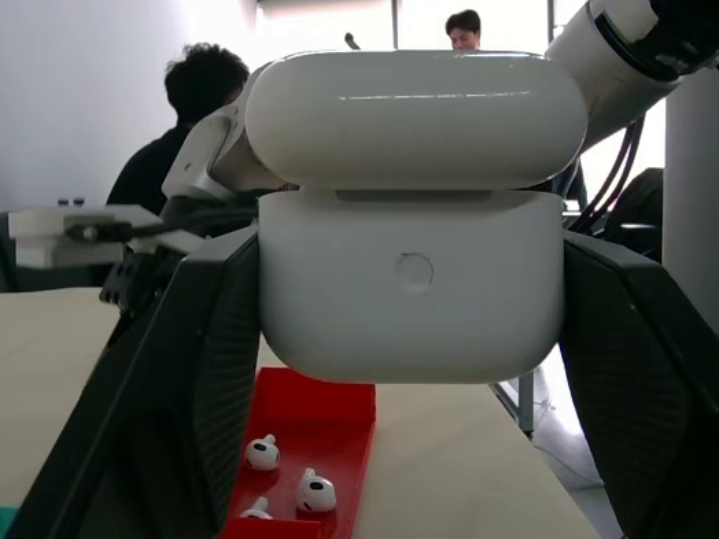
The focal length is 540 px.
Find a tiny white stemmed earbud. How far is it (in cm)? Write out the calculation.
Pixel: (317, 498)
Endpoints: (298, 490), (334, 490)
Span in pixels = 334 − 298 = 36 px
True span ≈ 1.9 cm
Distance = focal length × true span / span in pixels = 540 × 1.9 / 36 = 28.5 cm
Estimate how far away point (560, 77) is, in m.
0.08
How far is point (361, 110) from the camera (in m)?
0.08
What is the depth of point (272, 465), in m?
0.31
